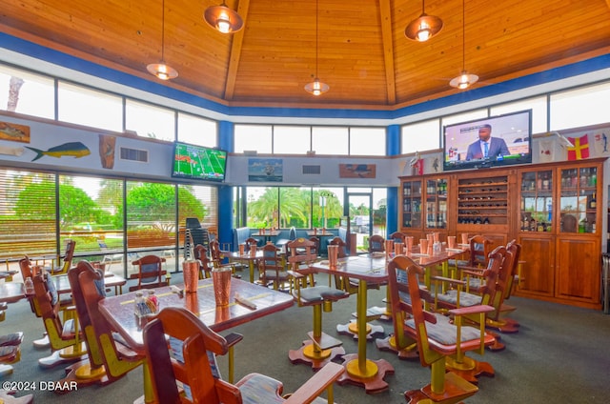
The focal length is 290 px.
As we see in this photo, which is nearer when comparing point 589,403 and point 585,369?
point 589,403

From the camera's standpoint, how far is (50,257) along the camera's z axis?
5.32m

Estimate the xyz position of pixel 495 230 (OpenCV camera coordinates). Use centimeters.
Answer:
(373, 55, 576)

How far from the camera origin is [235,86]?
297 inches

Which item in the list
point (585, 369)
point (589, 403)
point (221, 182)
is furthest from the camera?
point (221, 182)

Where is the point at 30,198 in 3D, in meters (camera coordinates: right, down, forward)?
(-4.90, -0.06, 5.23)

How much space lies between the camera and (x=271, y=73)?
23.7ft

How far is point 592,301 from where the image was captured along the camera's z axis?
4.64 m

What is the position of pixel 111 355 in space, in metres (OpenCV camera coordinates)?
(-1.19, 0.95, 1.80)

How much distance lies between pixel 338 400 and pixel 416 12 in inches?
262

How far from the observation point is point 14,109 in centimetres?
492

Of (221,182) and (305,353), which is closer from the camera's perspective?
(305,353)

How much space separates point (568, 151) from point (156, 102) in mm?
8453

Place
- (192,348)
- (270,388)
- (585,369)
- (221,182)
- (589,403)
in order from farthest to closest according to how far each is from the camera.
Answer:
1. (221,182)
2. (585,369)
3. (589,403)
4. (270,388)
5. (192,348)

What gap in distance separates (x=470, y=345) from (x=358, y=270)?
1105mm

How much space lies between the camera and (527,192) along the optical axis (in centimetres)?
554

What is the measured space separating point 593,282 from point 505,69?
14.2ft

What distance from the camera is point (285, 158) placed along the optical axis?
26.7ft

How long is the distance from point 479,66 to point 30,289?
8.14m

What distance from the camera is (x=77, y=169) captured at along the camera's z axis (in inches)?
219

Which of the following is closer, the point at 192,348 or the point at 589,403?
the point at 192,348

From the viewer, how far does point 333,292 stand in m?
3.06

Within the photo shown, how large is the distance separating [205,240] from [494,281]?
6221 mm
